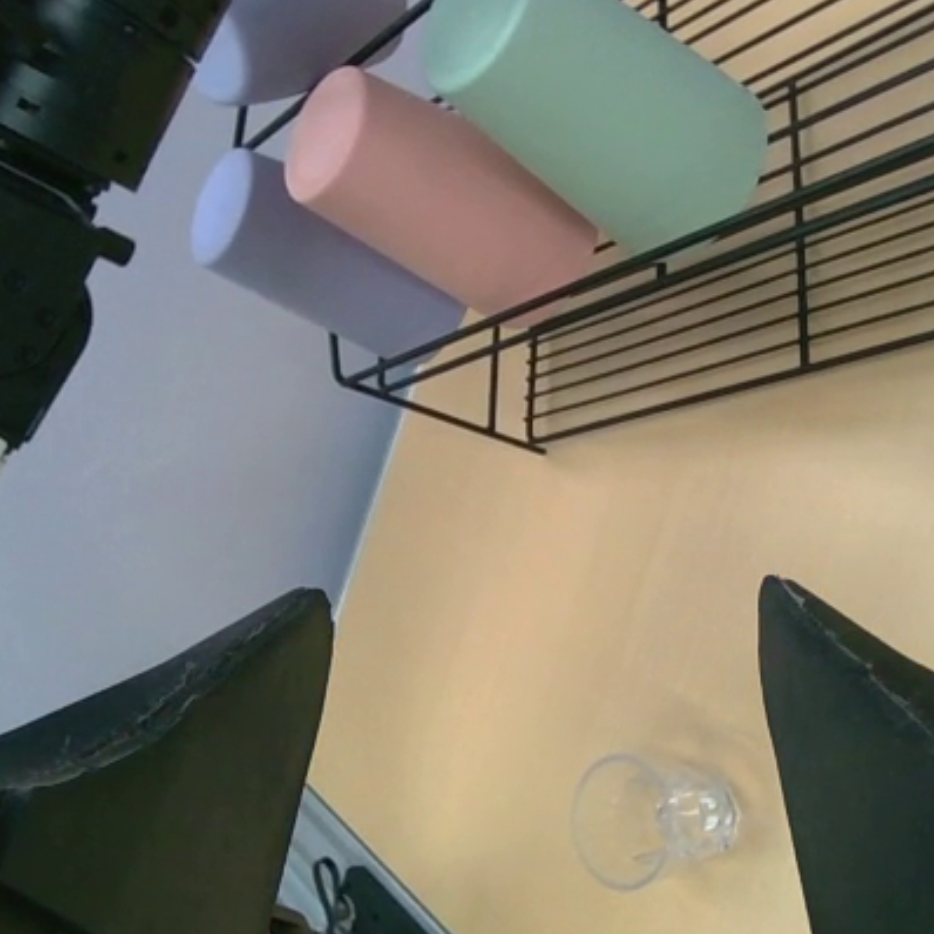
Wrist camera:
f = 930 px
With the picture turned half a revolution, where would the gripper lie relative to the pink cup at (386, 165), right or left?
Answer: left
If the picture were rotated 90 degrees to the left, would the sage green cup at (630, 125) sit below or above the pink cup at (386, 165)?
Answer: above
